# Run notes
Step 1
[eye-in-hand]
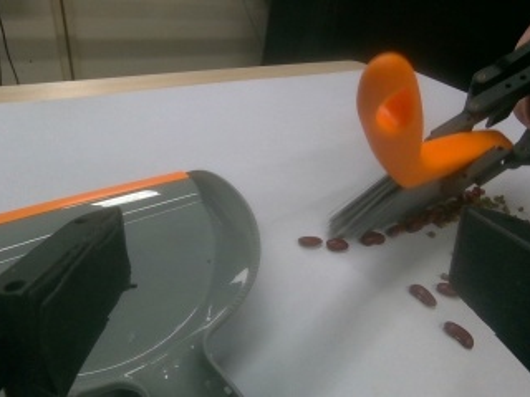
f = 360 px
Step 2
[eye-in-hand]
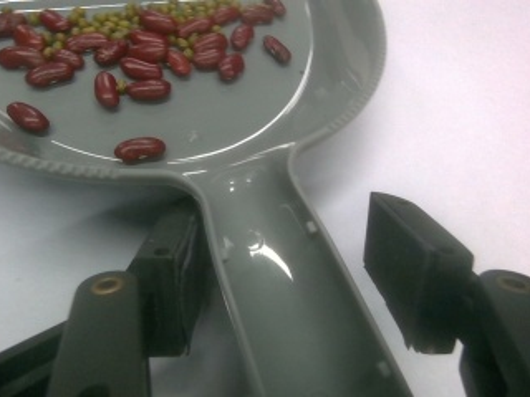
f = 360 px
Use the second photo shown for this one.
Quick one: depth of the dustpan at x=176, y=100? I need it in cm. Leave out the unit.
14.0
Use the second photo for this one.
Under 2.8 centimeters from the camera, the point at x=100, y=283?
nope
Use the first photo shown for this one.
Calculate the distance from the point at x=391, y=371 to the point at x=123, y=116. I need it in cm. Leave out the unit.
30.4
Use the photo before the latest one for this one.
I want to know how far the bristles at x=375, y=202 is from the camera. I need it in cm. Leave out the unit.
24.1
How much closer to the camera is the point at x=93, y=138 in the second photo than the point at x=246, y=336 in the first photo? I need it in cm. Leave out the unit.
5.1
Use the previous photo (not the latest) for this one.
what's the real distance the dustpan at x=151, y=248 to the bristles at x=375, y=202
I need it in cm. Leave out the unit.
14.6
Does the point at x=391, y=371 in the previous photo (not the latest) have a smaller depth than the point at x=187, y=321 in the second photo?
nope
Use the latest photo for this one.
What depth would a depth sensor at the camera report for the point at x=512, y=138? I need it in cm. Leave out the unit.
17.1
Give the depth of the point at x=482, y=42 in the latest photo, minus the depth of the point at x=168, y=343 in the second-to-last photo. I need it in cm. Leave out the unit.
3.4
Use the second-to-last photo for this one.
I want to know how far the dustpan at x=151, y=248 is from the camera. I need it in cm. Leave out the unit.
21.1
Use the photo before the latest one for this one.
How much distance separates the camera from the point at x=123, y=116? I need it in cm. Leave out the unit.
34.0
